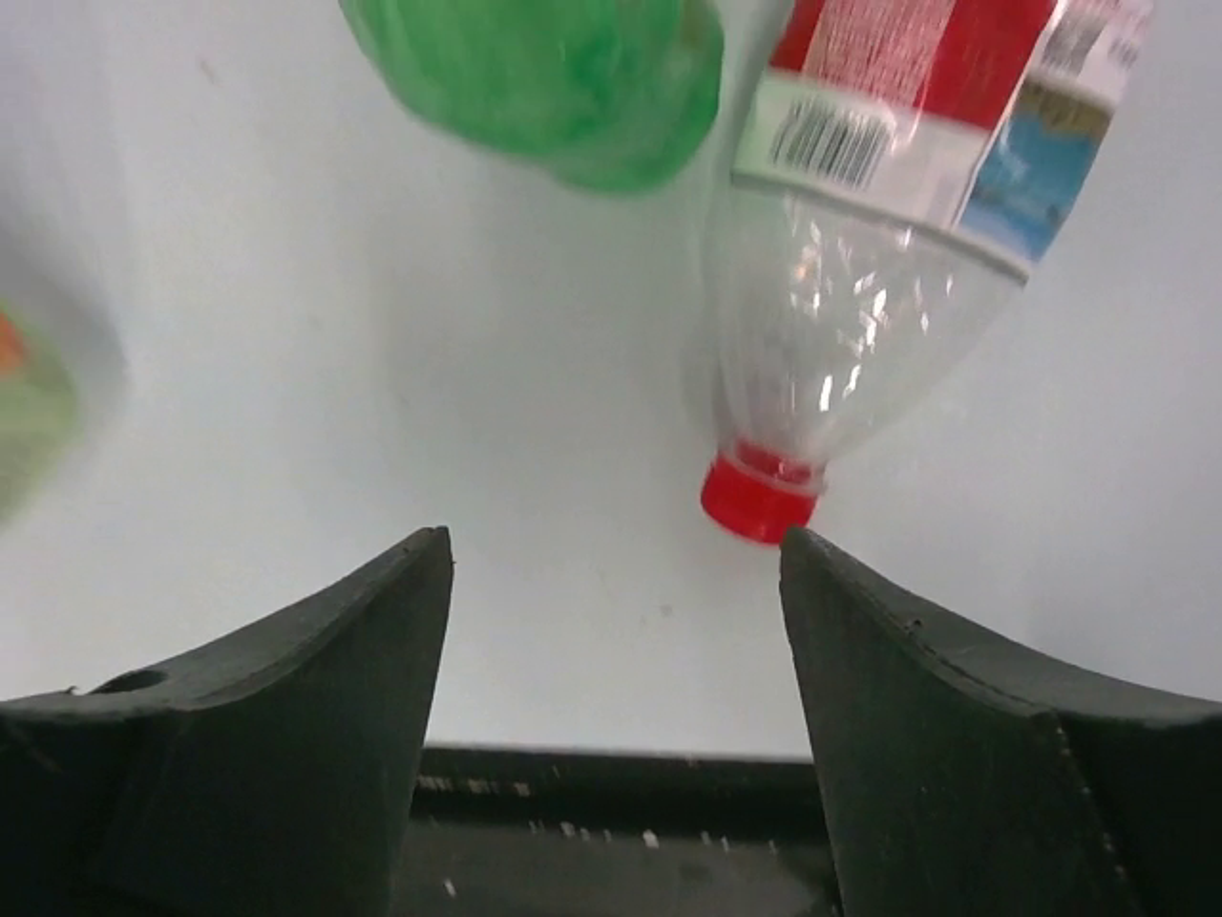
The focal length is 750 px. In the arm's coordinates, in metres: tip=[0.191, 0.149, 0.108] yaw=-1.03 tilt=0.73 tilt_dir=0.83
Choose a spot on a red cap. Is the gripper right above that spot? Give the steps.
Red cap: pixel (757, 505)
Going straight down, the gripper lands at: (691, 458)
Gap right in the image ≈ 0.023 m
Gap up in the image ≈ -0.006 m
Image right, in the arm's axes = (cos(yaw), sin(yaw)) = (cos(-1.03), sin(-1.03)) = (0.515, -0.857)
Image up, in the arm's axes = (-sin(yaw), cos(yaw)) = (0.857, 0.515)
Move = gap right * image right + gap up * image up = 0.023 * (0.515, -0.857) + (-0.006) * (0.857, 0.515) = (0.007, -0.023) m
New position = tip + move = (0.191, 0.149) + (0.007, -0.023) = (0.198, 0.126) m
Distance to move = sqrt(0.007^2 + (-0.023)^2) = 0.024 m
Lined up (within 0.02 m)? 0.024 >= 0.02, so no
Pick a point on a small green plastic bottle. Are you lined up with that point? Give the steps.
Small green plastic bottle: pixel (600, 90)
Going straight down, the gripper lands at: (691, 458)
Gap right in the image ≈ 0.001 m
Gap up in the image ≈ 0.082 m
Image right, in the arm's axes = (cos(yaw), sin(yaw)) = (cos(-1.03), sin(-1.03)) = (0.515, -0.857)
Image up, in the arm's axes = (-sin(yaw), cos(yaw)) = (0.857, 0.515)
Move = gap right * image right + gap up * image up = 0.001 * (0.515, -0.857) + 0.082 * (0.857, 0.515) = (0.071, 0.041) m
New position = tip + move = (0.191, 0.149) + (0.071, 0.041) = (0.262, 0.190) m
Distance to move = sqrt(0.071^2 + 0.041^2) = 0.082 m
Lined up (within 0.02 m)? 0.082 >= 0.02, so no
